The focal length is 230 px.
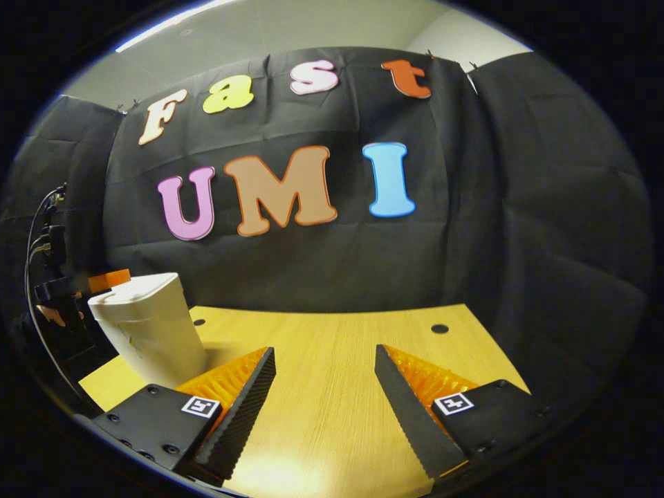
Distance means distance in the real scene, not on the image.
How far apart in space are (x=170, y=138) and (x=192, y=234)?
54.2 cm

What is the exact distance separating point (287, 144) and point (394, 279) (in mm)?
685

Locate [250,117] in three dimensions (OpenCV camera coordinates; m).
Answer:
(-0.304, -0.601, 0.721)

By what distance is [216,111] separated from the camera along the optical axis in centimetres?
70.5

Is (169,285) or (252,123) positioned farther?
(252,123)

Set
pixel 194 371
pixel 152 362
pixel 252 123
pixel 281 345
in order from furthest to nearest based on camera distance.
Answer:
pixel 252 123, pixel 281 345, pixel 194 371, pixel 152 362

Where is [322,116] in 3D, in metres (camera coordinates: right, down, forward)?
(-0.024, -0.564, 0.716)

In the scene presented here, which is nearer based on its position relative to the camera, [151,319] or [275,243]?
[151,319]

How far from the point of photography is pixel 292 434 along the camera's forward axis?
0.890 feet

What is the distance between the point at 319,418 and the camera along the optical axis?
0.318m

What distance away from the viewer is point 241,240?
32.02 inches

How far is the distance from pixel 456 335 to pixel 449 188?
576 millimetres

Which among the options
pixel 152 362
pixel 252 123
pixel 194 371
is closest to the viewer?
pixel 152 362

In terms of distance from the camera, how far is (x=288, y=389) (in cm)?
41.1

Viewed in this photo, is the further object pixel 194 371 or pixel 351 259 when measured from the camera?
pixel 351 259

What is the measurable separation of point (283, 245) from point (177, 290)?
445 millimetres

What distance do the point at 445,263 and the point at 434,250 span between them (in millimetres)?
77

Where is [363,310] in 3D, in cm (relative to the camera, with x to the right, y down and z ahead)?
(12.6, 26.6, 85.1)

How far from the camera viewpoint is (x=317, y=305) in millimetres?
857

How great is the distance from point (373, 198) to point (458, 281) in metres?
0.499

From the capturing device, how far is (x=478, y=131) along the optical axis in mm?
677

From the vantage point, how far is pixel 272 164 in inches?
29.73

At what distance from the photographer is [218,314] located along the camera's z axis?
805 millimetres
